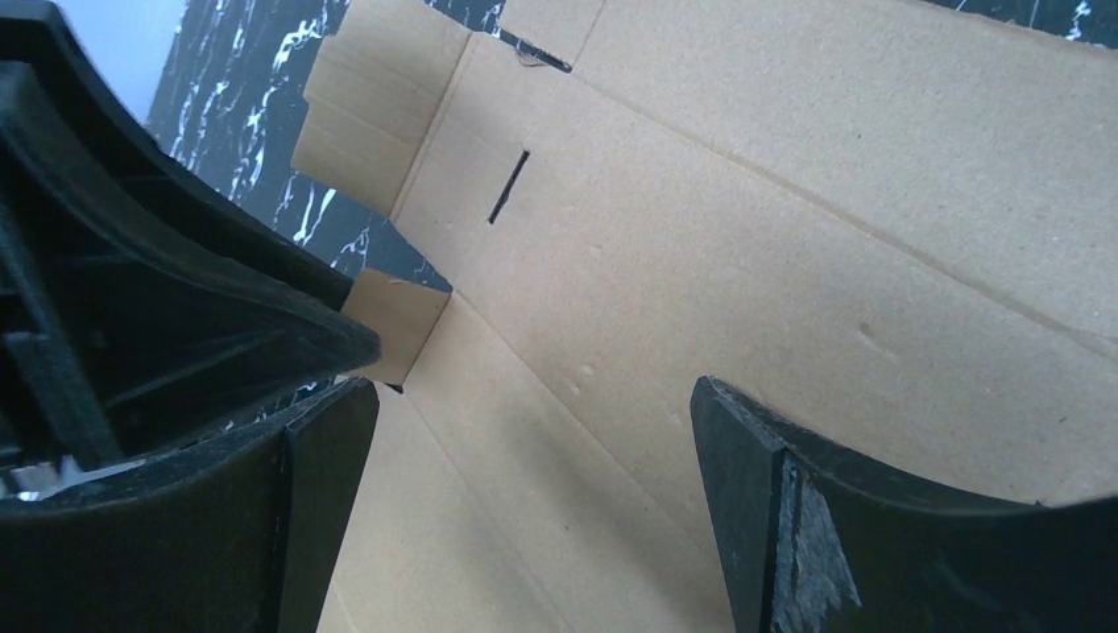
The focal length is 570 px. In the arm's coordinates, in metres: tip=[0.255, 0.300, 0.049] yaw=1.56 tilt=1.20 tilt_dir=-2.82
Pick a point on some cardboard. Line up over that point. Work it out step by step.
Cardboard: at (804, 220)
Spot straight below the gripper: (604, 396)
Error right in the picture ≈ 0.064 m
Error up in the picture ≈ 0.040 m
Picture right, in the arm's axes = (cos(yaw), sin(yaw)) = (cos(1.56), sin(1.56)) = (0.011, 1.000)
Picture up, in the arm's axes = (-sin(yaw), cos(yaw)) = (-1.000, 0.011)
Move = error right × picture right + error up × picture up = 0.064 × (0.011, 1.000) + 0.040 × (-1.000, 0.011) = (-0.039, 0.064) m
New position = tip + move = (0.255, 0.300) + (-0.039, 0.064) = (0.216, 0.364) m
Distance to move = √((-0.039)² + 0.064²) = 0.075 m
Already lined up (within 0.02 m)? 0.075 ≥ 0.02, so no
